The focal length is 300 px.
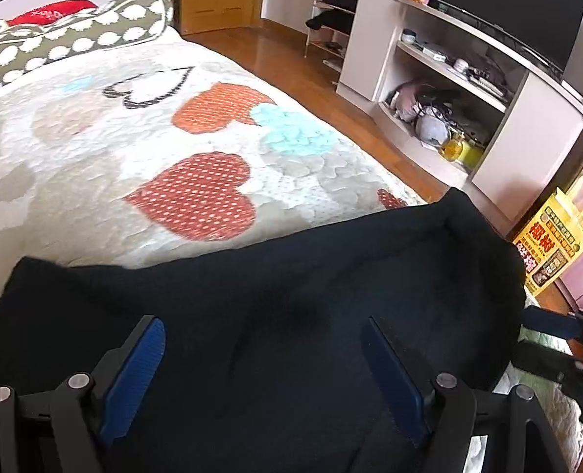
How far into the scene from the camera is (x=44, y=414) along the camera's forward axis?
0.048 metres

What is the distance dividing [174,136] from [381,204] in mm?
188

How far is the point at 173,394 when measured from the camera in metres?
0.117

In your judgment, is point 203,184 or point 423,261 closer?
point 423,261

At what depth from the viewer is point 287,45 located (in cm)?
212.0

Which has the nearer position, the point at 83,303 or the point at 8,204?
the point at 83,303

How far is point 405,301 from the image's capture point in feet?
0.540

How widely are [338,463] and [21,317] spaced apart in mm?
180

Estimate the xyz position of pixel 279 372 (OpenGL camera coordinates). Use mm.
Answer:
(-5, -64, -132)

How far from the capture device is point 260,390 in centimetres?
12.6

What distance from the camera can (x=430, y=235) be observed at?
7.86 inches

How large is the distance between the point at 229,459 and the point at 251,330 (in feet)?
0.212

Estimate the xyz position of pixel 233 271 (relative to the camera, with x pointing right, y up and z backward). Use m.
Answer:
(-0.031, -0.019, -0.159)

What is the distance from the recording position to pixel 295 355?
0.137 meters

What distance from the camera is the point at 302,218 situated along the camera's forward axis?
21.5 centimetres

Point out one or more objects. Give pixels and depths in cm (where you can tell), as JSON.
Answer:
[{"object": "yellow bag", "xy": [557, 245]}, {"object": "dotted bolster", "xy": [82, 35], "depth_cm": 35.7}]

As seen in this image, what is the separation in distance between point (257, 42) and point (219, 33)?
1.487 feet

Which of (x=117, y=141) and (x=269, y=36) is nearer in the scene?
(x=117, y=141)
